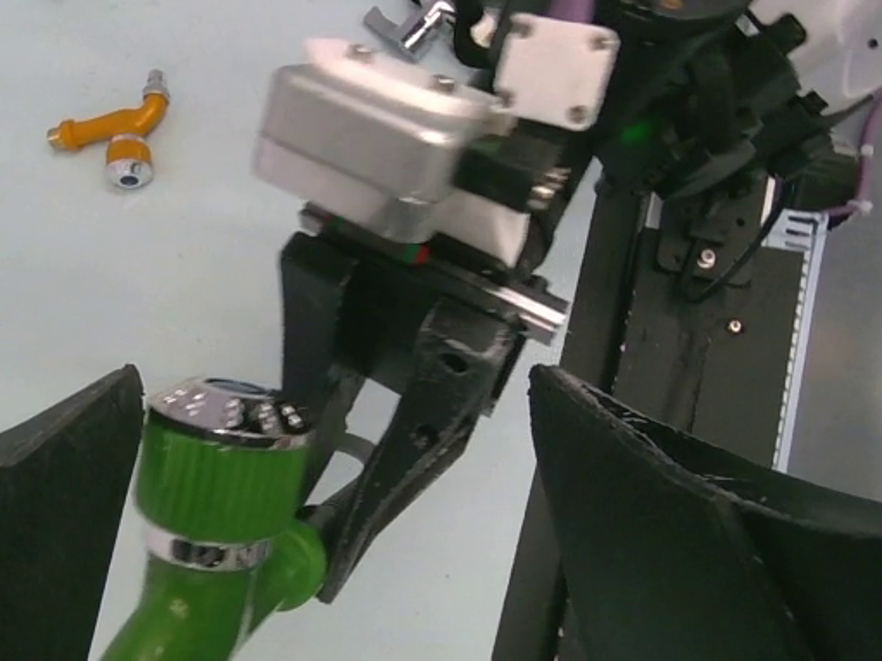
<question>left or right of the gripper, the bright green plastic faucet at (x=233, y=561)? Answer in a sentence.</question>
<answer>Aligning the TCP with the bright green plastic faucet at (x=233, y=561) requires a shift to the left.</answer>
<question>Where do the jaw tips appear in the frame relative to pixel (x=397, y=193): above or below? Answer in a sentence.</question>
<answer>In the frame, the jaw tips are below pixel (x=397, y=193).</answer>
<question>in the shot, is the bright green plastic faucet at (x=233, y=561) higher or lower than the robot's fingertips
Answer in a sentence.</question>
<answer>In the shot, the bright green plastic faucet at (x=233, y=561) appears lower than the robot's fingertips.</answer>
